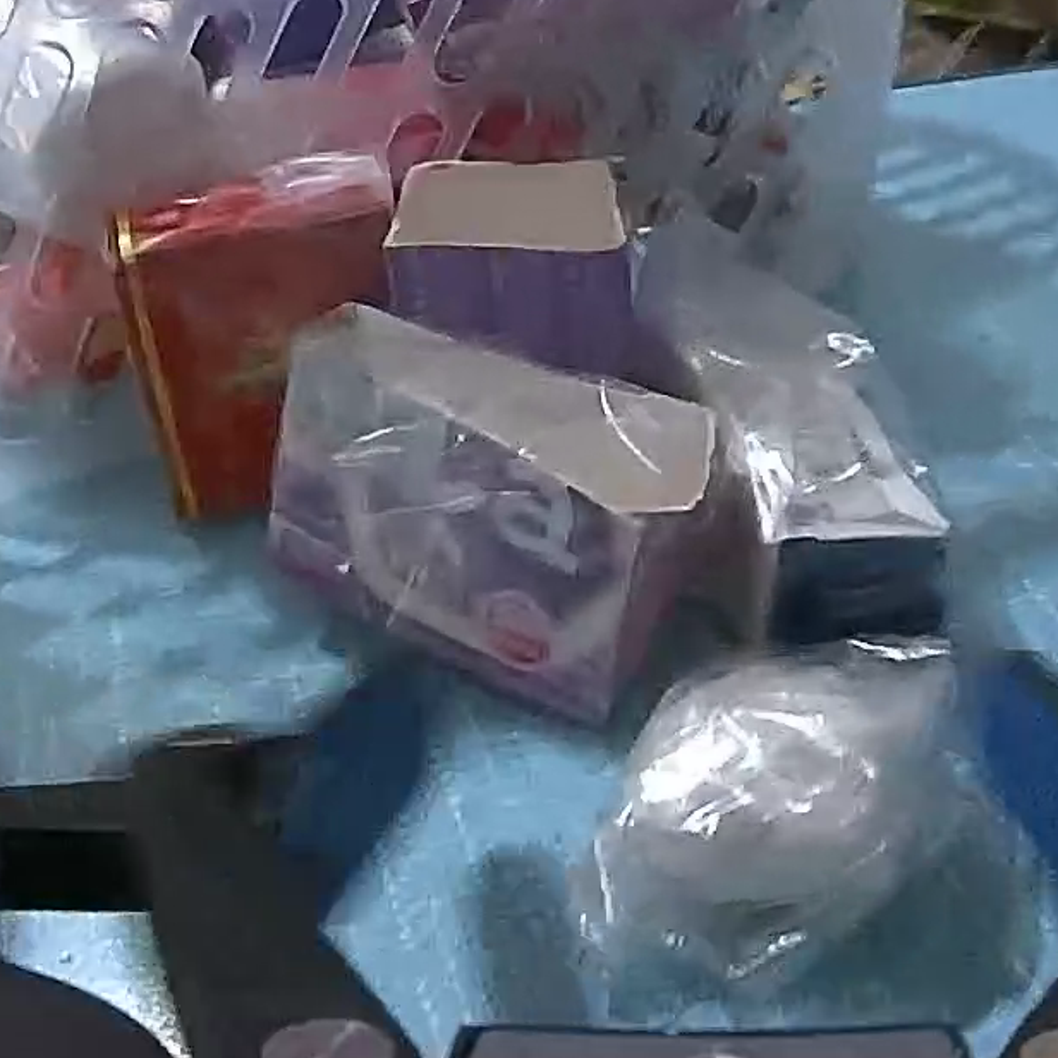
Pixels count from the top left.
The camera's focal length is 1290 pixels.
<question>If this photo were flipped top-to-bottom, on which side of centre would the red box @ (x=239, y=268) be: left or right?
Options: left | right</question>
<answer>left</answer>
<question>If the red box @ (x=239, y=268) were pushed to the right in the image, would it end up nearer the photo's centre?
Options: no | yes</question>
<answer>yes</answer>
